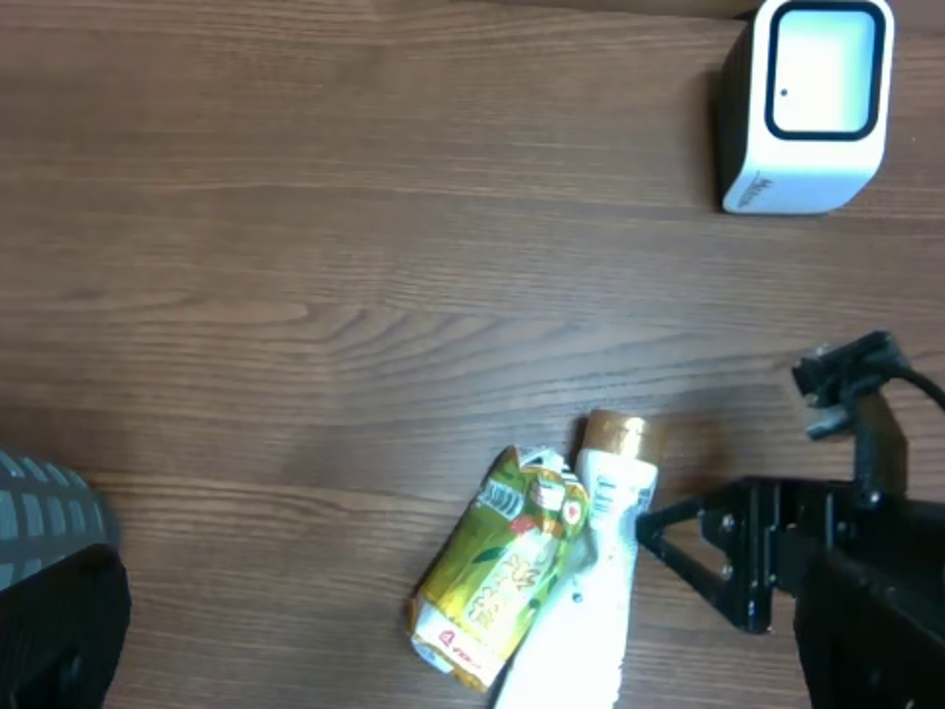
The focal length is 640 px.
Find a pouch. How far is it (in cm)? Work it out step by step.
Pixel: (499, 562)
Endpoints: (437, 666), (560, 465)
Span in pixels = sqrt((560 - 437)**2 + (666 - 465)**2) = 236 px
Physical span ~ 13.3 cm
Distance from the camera = focal length * physical span / span in pixels = 640 * 13.3 / 236 = 36.1 cm
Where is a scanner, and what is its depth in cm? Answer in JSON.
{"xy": [814, 99], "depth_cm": 39.9}
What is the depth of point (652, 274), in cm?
44.9
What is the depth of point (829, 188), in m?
0.422
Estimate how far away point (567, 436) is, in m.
0.424
